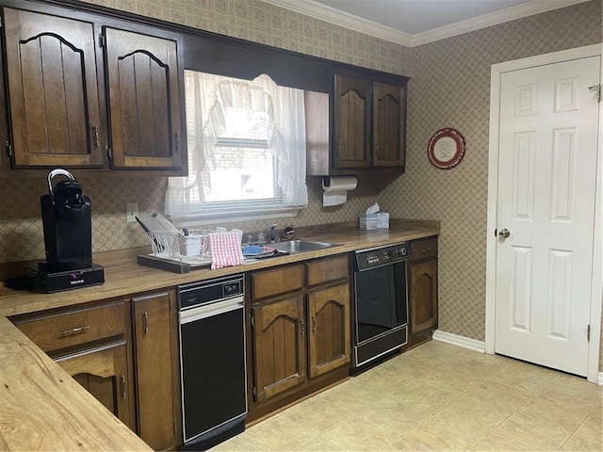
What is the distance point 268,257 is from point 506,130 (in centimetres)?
206

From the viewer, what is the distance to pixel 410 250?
356cm

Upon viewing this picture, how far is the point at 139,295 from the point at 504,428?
207cm

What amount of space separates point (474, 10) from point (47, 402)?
352 centimetres

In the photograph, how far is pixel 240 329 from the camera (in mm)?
2445

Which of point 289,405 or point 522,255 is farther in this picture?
point 522,255

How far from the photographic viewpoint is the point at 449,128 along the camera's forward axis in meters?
3.72

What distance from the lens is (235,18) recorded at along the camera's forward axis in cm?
288

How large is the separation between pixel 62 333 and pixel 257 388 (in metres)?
1.13

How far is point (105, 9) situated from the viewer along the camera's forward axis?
7.09 feet

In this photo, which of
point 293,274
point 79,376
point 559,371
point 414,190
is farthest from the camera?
point 414,190

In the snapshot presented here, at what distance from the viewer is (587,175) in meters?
3.00

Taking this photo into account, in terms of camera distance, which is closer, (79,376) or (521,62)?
(79,376)

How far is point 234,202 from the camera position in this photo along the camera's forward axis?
3156 mm

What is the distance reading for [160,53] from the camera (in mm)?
2359

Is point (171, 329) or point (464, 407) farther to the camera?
point (464, 407)

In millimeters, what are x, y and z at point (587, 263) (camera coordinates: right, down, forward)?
(1919, 250, 3051)

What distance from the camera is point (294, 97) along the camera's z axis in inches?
131

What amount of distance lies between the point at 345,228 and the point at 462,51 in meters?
1.70

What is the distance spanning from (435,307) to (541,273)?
3.01 ft

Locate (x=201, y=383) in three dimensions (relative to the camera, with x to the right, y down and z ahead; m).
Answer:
(-0.51, 0.80, 2.29)

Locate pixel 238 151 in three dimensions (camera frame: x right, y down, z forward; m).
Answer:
(-0.43, -0.52, 3.12)

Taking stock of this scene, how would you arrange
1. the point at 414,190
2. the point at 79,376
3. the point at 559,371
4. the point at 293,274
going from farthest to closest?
the point at 414,190
the point at 559,371
the point at 293,274
the point at 79,376
